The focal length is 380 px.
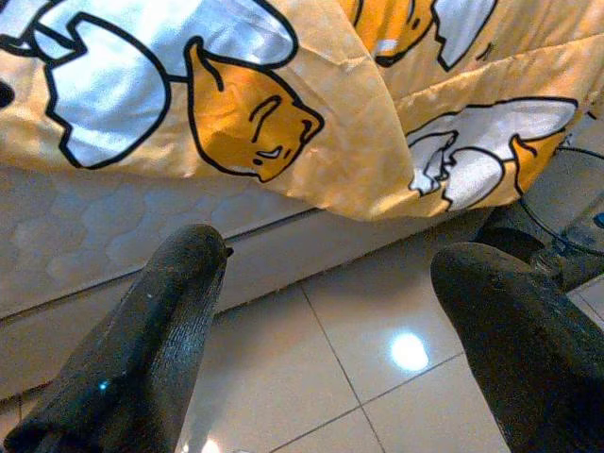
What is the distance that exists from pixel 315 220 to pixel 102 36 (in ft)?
1.259

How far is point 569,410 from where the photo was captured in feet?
0.197

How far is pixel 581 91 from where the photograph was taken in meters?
0.506

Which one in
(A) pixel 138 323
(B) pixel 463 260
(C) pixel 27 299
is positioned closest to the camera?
(A) pixel 138 323

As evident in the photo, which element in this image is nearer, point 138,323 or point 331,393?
point 138,323

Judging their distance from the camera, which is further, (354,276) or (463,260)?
(354,276)

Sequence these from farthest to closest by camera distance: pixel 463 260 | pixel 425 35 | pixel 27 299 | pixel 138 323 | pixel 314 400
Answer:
pixel 314 400, pixel 27 299, pixel 425 35, pixel 463 260, pixel 138 323

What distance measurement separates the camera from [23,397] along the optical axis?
67.0 centimetres

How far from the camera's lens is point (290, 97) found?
0.362 meters

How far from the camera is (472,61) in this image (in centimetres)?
44.9

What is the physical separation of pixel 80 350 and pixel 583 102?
669 millimetres

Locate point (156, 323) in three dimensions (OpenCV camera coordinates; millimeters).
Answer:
(-24, 16, 63)

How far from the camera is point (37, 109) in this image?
29.9 centimetres

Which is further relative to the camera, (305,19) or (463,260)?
(305,19)

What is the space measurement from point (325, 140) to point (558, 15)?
0.327 m

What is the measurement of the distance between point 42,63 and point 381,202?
37.9 centimetres

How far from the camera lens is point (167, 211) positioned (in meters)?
0.451

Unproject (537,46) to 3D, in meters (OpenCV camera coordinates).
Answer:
(0.296, -0.221, 0.476)

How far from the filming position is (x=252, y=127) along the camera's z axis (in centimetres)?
36.7

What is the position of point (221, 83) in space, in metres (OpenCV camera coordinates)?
(-0.070, -0.124, 0.339)

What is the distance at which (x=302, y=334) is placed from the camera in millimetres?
771

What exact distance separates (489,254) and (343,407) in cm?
69.9

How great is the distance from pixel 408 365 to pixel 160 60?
2.211 feet
